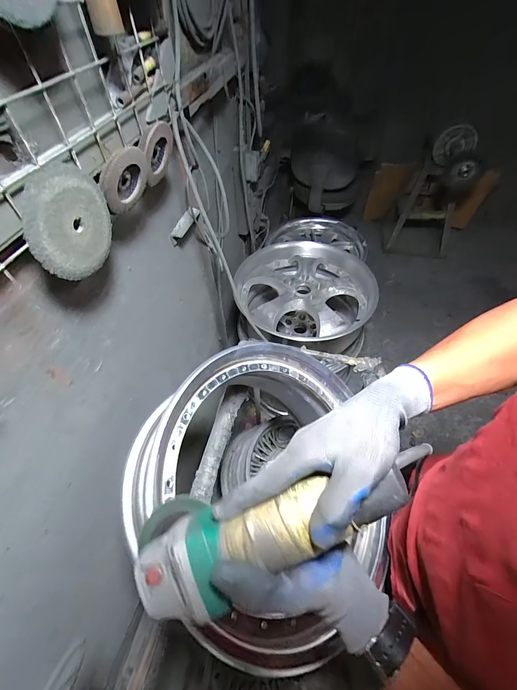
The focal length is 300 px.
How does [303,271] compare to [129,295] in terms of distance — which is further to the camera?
[303,271]

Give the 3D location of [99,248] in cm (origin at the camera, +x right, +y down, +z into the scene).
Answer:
(-22.5, -13.6, 41.2)

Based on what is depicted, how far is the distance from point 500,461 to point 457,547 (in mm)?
87

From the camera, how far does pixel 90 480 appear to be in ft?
1.864

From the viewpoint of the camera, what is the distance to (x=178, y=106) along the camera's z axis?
52.9 centimetres

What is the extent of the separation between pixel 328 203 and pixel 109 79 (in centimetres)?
150.5

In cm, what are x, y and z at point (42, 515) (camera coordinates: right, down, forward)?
(-35.4, 27.8, 48.9)

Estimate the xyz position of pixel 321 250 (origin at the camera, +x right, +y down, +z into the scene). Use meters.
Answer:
(0.237, -0.358, 1.116)

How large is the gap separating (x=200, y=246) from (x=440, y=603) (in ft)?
2.716

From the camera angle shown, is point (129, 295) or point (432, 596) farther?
point (129, 295)

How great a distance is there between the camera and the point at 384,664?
0.237 meters

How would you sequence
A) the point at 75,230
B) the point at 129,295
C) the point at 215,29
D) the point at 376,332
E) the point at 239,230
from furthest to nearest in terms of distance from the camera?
the point at 376,332, the point at 239,230, the point at 215,29, the point at 129,295, the point at 75,230

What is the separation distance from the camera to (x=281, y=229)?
1.443m

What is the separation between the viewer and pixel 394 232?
1.928 meters

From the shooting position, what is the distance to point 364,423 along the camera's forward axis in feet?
0.880

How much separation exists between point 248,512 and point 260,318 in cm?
73.9

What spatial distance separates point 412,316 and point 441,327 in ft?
0.643

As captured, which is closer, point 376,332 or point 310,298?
point 310,298

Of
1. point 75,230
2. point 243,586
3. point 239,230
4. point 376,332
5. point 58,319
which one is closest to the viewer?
point 243,586

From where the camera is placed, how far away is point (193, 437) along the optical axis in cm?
113.5

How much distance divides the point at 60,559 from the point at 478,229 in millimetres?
2252

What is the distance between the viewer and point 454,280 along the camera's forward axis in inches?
70.13

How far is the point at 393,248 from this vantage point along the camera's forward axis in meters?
1.912
